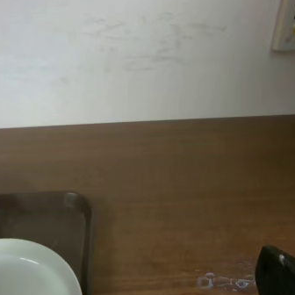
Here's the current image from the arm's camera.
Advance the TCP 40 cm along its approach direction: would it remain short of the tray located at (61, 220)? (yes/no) no
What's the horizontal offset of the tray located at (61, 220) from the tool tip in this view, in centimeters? left by 7.4
